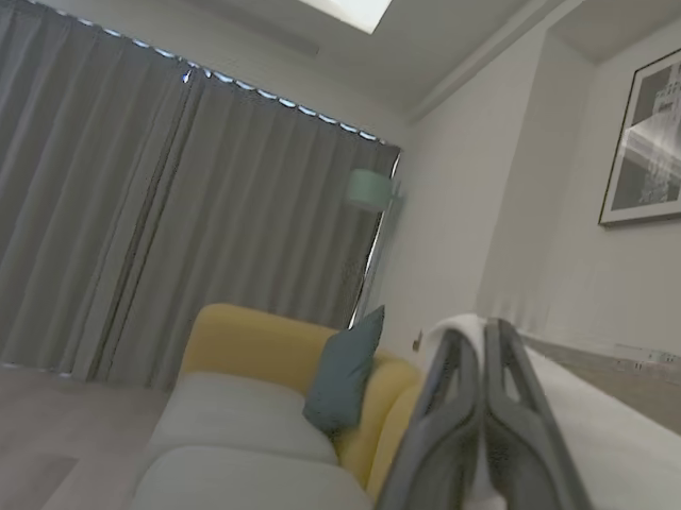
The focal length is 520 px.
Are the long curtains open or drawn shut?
Drawn shut
Depth estimate for the surface at (238,152), please.
3.82 metres.
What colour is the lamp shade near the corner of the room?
Pale teal green
please estimate depth for the surface at (555,141)
2.10 metres.
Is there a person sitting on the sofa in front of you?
No, nobody is sitting on the sofa.
What distance separates the surface at (667,295) from the camera?
1.35 metres.
how far away is the yellow sofa at pixel (264,353) from the camera in this shot
2.91 metres.
